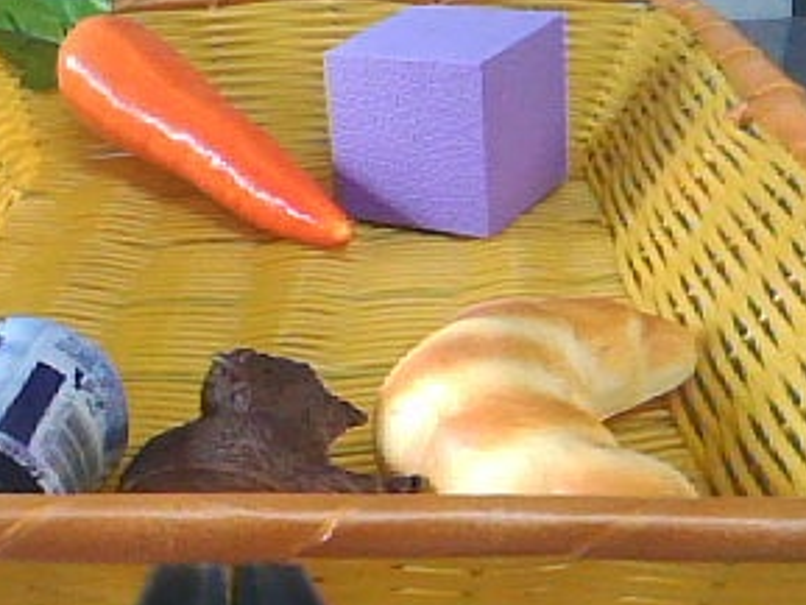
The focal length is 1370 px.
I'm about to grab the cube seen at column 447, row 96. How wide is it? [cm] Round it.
8
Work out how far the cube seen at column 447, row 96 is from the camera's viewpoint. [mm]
436
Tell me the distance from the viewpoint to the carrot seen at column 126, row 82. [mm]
484
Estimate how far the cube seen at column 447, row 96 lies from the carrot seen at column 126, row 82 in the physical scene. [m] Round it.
0.12
